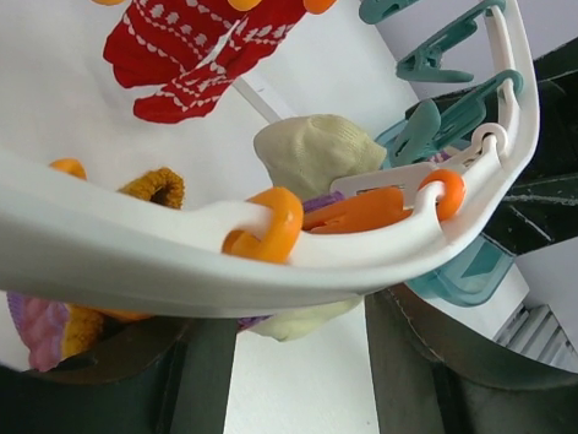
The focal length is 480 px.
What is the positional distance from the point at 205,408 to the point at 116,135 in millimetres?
425

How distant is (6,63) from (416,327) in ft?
1.575

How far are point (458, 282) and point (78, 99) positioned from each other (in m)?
0.523

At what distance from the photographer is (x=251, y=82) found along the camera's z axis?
60.5cm

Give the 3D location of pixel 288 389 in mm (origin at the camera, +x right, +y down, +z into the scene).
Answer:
(0, 172, 480)

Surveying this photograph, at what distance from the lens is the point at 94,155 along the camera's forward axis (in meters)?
0.457

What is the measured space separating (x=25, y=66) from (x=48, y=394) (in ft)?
1.609

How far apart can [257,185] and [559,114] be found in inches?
14.00

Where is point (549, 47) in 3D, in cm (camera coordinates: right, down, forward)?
(41.1, -26.8, 73.9)

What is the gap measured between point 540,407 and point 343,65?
30.85 inches

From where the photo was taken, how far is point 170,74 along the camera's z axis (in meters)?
0.422

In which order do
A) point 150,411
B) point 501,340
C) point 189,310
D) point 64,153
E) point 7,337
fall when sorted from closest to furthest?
1. point 150,411
2. point 189,310
3. point 7,337
4. point 64,153
5. point 501,340

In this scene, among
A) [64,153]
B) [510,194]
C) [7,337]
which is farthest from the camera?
[64,153]

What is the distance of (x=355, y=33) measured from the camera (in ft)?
2.772

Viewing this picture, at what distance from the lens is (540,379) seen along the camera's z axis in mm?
61

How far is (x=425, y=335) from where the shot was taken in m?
0.087

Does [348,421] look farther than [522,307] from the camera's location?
No

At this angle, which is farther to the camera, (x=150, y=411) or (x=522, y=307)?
(x=522, y=307)

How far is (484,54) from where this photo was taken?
0.813 m

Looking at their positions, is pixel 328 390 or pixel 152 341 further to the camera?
pixel 328 390

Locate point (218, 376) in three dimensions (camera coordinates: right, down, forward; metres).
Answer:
(-0.017, 0.039, 0.117)

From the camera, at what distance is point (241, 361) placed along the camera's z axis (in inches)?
18.17

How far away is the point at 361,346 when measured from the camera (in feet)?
1.833
